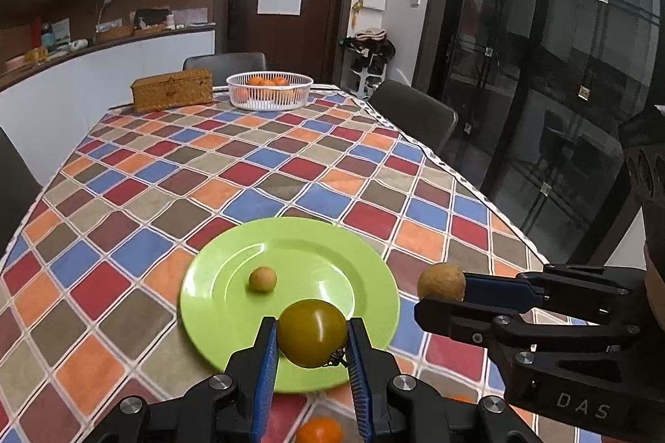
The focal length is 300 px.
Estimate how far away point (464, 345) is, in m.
0.28
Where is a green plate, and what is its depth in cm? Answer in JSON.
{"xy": [319, 260], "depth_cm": 34.8}
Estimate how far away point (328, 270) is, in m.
0.34
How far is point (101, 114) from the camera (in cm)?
144.6
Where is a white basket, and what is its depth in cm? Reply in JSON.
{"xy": [245, 96], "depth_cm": 76.8}
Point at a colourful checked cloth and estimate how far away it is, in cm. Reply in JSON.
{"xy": [76, 329], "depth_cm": 24.3}
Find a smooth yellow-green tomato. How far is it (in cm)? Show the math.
Pixel: (310, 329)
Edge pixels: (285, 355), (336, 307)
Apparent size = √((336 − 285)² + (355 − 307)²) = 70 px
Real size ≈ 2.7 cm
Distance = focal length × real size ÷ apparent size = 300 × 2.7 ÷ 70 = 11.6 cm
